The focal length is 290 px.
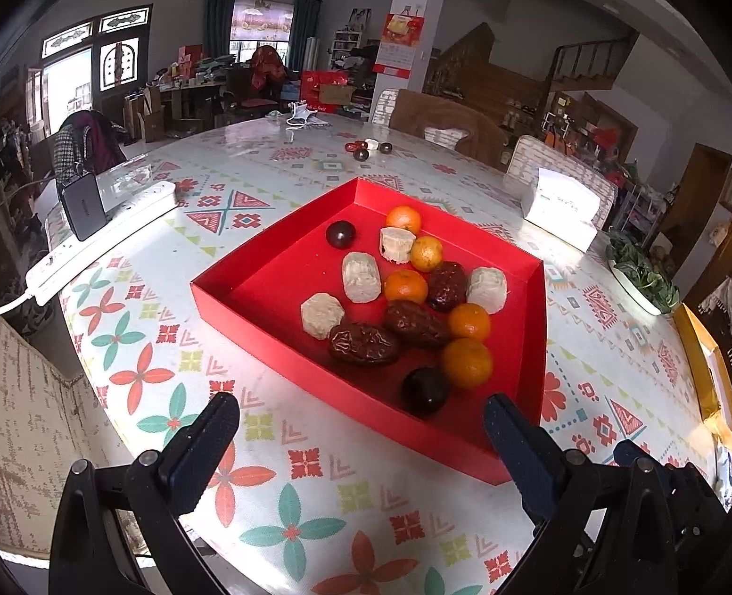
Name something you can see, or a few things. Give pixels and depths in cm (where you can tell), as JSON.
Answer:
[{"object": "shallow red tray", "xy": [250, 275], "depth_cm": 22.2}, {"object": "gold box", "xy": [708, 369]}, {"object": "charger", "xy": [84, 208]}, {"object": "white tissue box", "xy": [562, 214], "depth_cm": 39.6}]

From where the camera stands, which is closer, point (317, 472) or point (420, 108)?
point (317, 472)

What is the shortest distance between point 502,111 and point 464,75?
792 millimetres

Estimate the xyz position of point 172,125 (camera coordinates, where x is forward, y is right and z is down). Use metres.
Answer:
(2.809, -2.640, -2.421)

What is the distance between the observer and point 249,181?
14.01 inches

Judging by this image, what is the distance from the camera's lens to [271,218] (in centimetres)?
29.5

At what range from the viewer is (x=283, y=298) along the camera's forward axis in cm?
21.3

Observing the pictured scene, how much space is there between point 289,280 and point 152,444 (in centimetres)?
15.9

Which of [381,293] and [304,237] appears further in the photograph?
[304,237]

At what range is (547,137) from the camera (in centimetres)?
184.5

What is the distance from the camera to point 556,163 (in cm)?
73.7

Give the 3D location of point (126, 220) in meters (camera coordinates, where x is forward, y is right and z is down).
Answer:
(0.228, -0.261, -0.088)

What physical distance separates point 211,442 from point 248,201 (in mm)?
306

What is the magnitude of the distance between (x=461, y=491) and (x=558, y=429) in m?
0.10

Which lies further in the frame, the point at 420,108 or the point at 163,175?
the point at 420,108

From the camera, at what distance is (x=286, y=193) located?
341mm

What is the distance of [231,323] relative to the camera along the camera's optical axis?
162 mm

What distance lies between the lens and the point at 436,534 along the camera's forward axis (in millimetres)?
115
